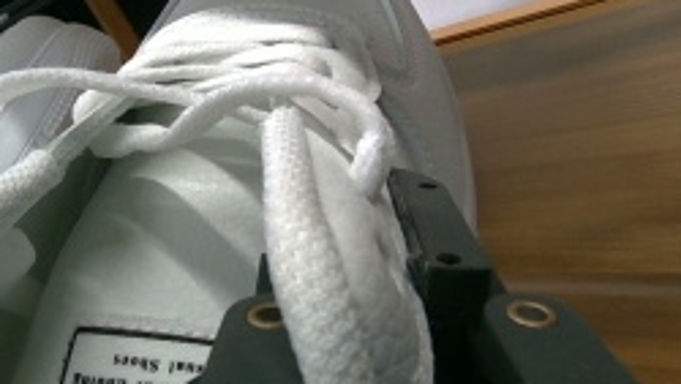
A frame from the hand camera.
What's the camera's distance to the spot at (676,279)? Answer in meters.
0.163 meters.
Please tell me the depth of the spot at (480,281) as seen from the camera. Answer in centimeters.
Roughly 8.2 centimeters.
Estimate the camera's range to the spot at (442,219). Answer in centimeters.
Roughly 9.5 centimeters from the viewpoint.
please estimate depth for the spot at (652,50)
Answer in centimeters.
Around 26.2 centimeters.
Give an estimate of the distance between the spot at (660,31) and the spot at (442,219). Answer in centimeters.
Around 23.0 centimeters, point to point.
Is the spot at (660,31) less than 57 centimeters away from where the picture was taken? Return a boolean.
True
